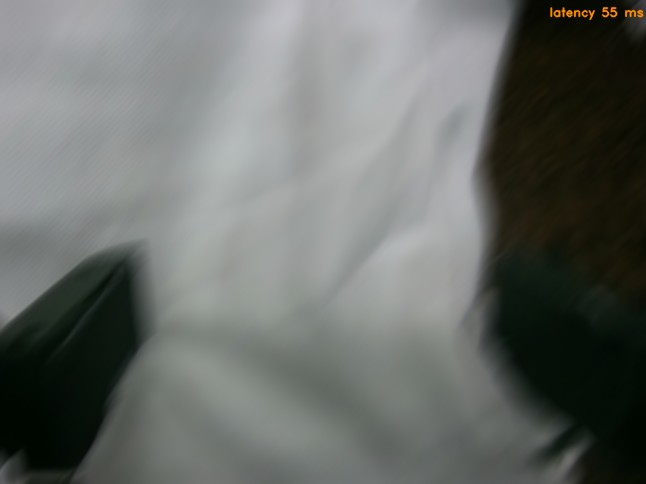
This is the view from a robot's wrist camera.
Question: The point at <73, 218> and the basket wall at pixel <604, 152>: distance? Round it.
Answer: The distance is about 18 cm.

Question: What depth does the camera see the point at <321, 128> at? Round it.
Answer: The depth is 15 cm.

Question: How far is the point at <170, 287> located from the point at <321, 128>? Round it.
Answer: I'd say 7 cm.

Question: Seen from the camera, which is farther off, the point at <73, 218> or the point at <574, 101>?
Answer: The point at <574, 101>.

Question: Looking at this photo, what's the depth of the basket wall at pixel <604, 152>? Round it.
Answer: 16 cm from the camera.

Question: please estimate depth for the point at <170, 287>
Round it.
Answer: Looks like 12 cm.

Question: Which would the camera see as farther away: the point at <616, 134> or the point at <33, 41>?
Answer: I think the point at <616, 134>.

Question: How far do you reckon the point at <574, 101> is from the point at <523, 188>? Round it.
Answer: My estimate is 4 cm.

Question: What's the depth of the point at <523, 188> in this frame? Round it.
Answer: It's roughly 16 cm from the lens.

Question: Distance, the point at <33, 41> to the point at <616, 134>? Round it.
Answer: It's about 20 cm.

